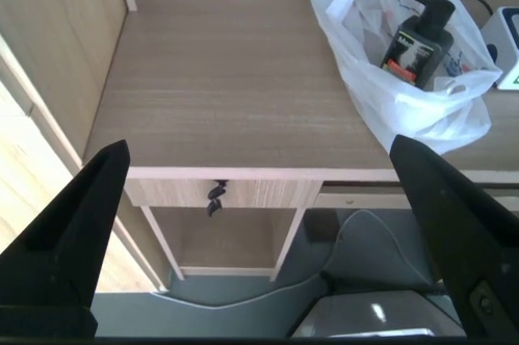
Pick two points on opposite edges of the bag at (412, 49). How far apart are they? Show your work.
Real size ≈ 17.5 cm
Endpoints: (343, 80), (473, 23)
Size in the image = √((473 − 343)² + (80 − 23)²) = 142 px
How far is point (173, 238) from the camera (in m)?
0.848
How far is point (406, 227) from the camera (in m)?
1.139
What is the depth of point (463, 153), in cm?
44.6
